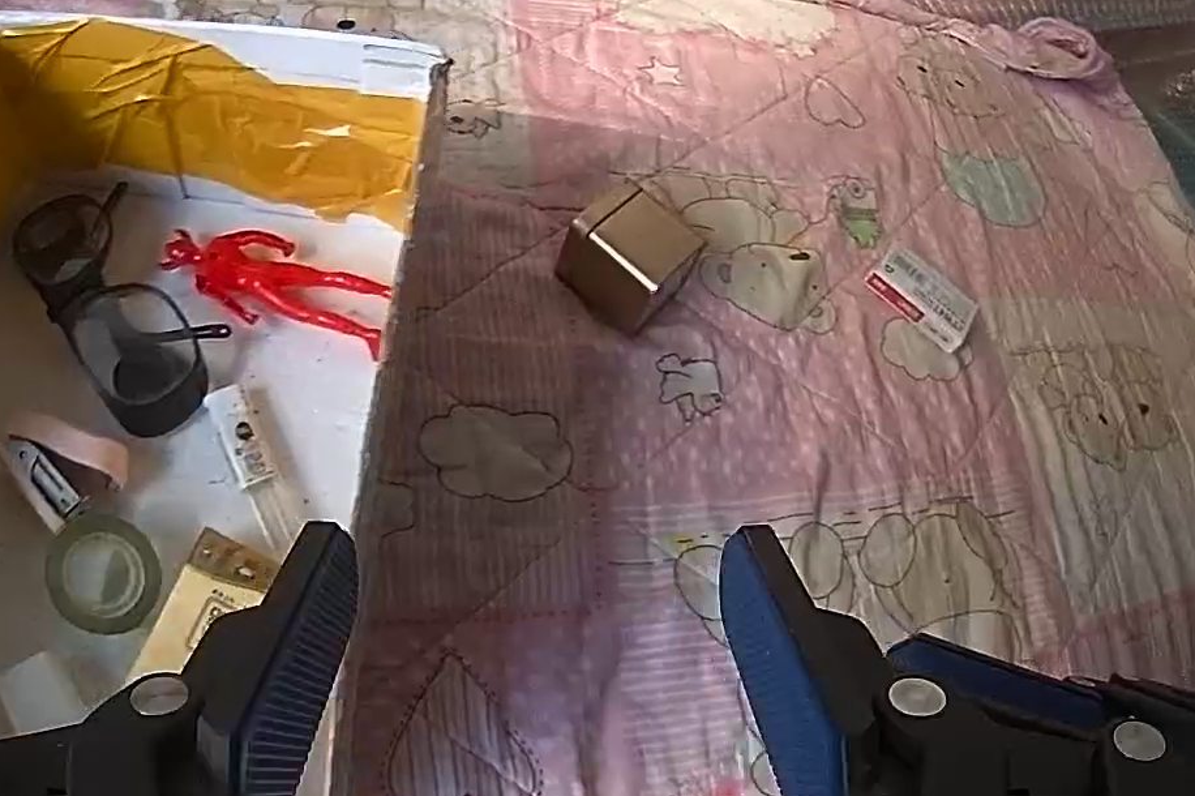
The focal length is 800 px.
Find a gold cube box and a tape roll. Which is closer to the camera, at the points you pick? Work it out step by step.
Gold cube box: at (630, 253), depth ≈ 36.7 cm
Tape roll: at (105, 573), depth ≈ 27.5 cm
Depths: 27.5 < 36.7
Answer: tape roll
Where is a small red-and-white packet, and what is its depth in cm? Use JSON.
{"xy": [924, 299], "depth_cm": 42.8}
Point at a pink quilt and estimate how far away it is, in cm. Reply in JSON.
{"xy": [930, 492], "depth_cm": 38.1}
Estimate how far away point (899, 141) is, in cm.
52.5
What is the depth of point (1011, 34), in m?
0.62
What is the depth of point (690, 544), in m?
0.35
